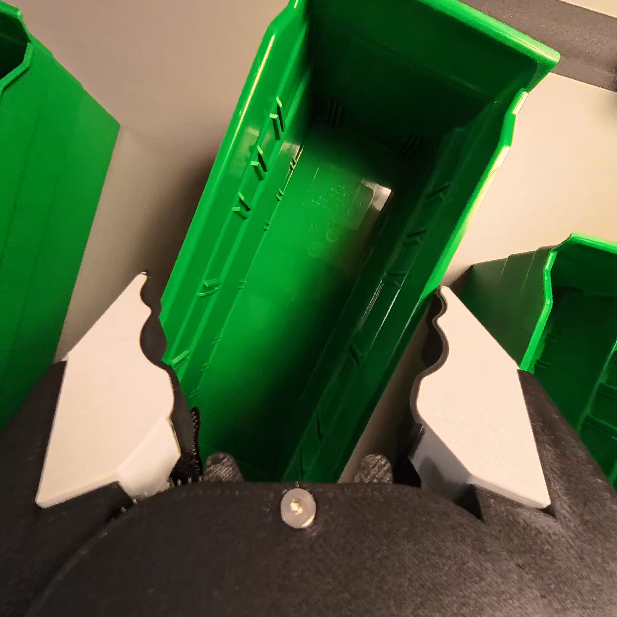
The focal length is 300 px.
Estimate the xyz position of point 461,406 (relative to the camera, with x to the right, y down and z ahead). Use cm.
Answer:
(3.7, 2.3, 7.5)

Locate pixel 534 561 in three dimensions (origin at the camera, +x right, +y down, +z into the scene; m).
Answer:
(0.036, 0.041, 0.051)

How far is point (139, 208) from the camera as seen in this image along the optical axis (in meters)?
0.243

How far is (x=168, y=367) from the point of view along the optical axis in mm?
82

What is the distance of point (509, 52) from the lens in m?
0.116

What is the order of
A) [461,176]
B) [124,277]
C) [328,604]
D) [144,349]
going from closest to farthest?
[328,604]
[144,349]
[461,176]
[124,277]

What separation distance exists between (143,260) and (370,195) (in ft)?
0.626

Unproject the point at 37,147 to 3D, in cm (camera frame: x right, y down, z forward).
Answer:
(-15.7, -9.3, 16.7)

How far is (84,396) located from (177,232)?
7.91 inches

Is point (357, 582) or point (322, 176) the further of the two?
point (322, 176)

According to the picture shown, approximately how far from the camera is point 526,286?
17.5cm

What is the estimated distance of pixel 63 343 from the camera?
258 millimetres

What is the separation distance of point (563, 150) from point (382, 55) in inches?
7.54

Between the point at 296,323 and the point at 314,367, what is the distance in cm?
3.7

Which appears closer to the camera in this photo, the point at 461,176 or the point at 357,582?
the point at 357,582

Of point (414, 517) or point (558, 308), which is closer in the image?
point (414, 517)

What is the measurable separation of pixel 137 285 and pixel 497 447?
0.396 ft

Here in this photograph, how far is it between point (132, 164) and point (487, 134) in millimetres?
248

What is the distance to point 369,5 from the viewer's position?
120 millimetres

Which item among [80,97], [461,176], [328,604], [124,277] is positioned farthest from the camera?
[124,277]

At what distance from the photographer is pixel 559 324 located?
0.830 feet

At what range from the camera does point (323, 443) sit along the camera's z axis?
0.163 m

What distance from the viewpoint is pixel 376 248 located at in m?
0.212
